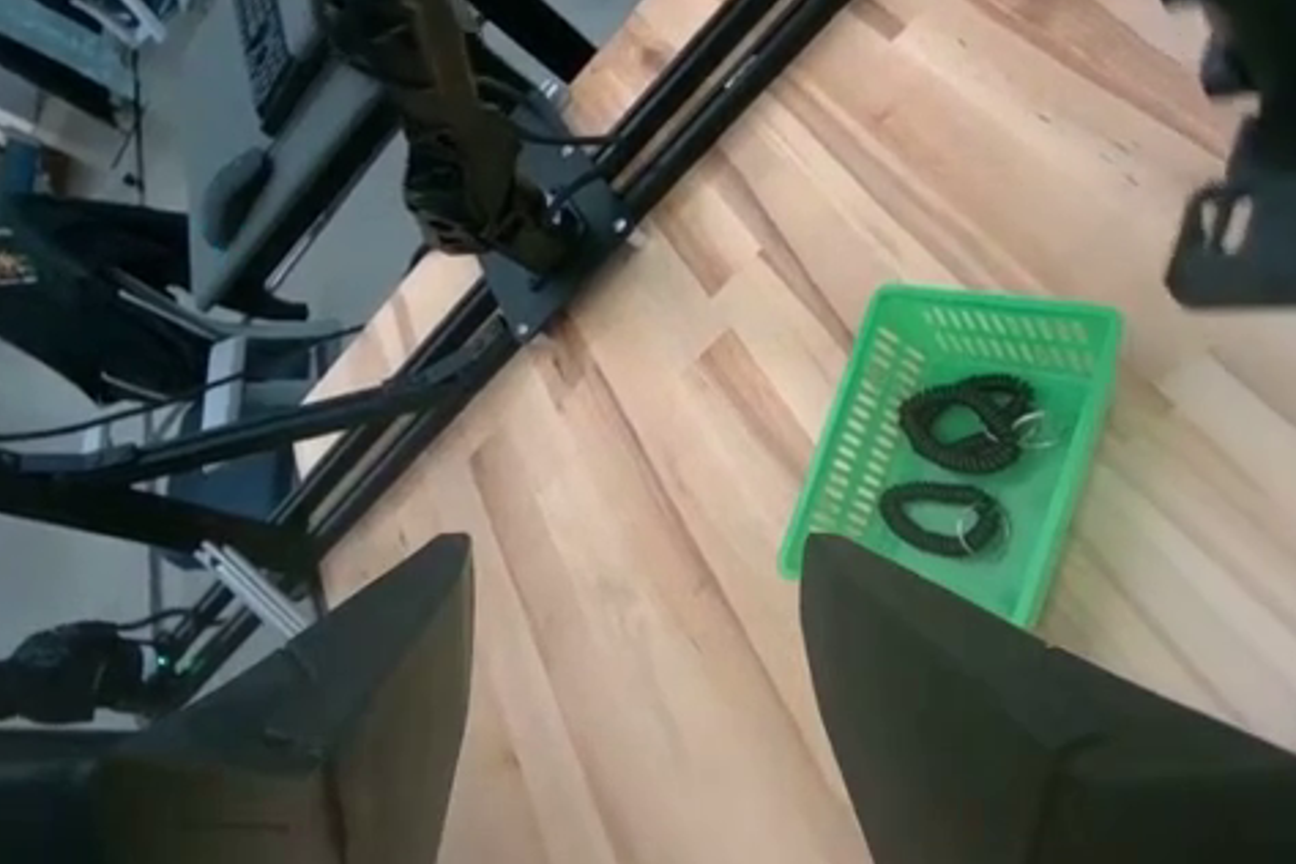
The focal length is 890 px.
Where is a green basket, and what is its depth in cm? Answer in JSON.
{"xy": [941, 334], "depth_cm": 44.0}
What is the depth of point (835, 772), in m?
0.44
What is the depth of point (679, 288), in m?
0.61
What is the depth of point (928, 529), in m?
0.44
